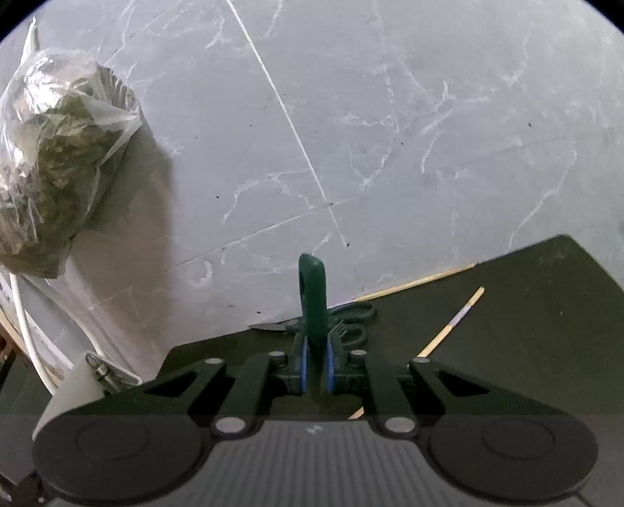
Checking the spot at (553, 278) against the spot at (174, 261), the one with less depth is the spot at (553, 278).
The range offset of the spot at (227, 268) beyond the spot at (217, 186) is 6.5 cm.
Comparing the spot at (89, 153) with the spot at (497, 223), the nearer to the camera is the spot at (89, 153).
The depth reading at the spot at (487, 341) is 25.4 cm.
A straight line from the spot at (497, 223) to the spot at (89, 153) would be 47.2 cm long.
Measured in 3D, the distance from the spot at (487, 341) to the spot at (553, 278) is 13.0 cm.
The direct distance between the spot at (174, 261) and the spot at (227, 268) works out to 8.3 cm.
